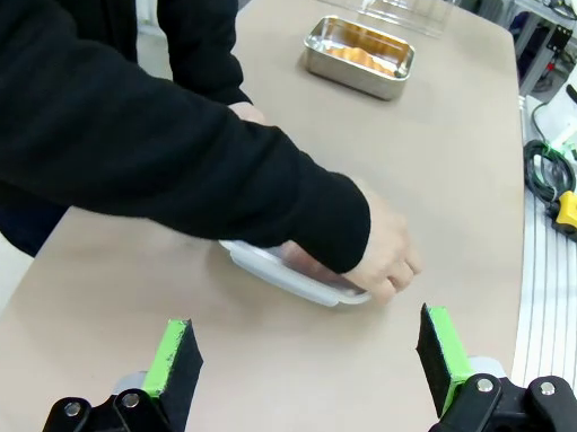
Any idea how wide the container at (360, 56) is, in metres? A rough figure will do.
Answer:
About 0.19 m.
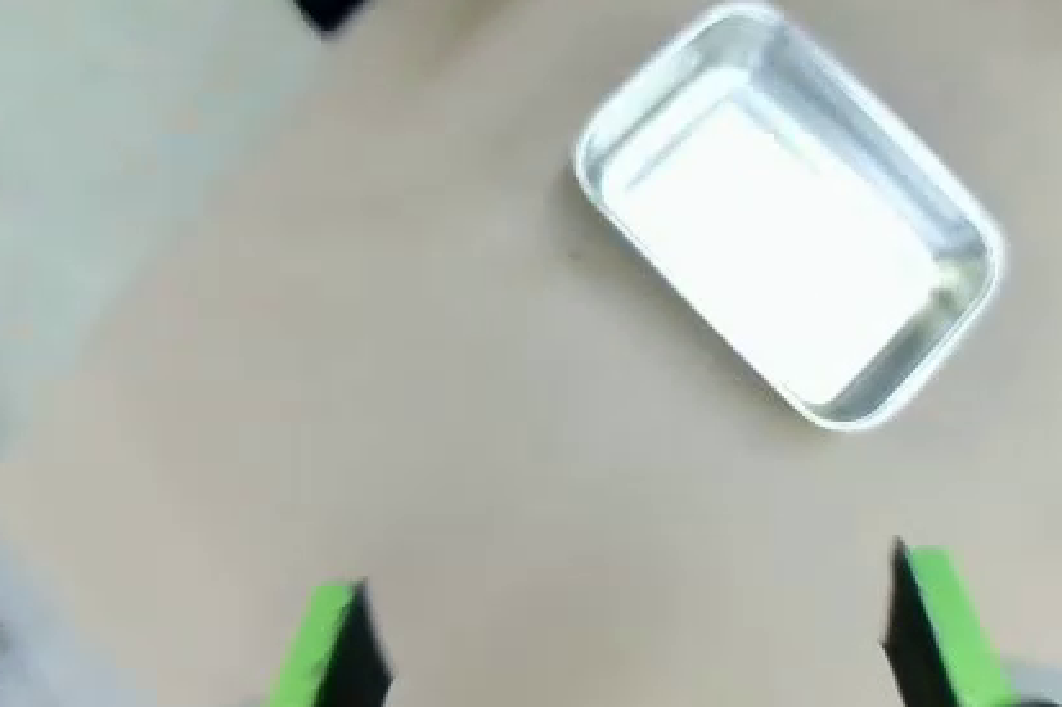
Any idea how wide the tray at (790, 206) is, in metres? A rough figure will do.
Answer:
About 0.13 m.
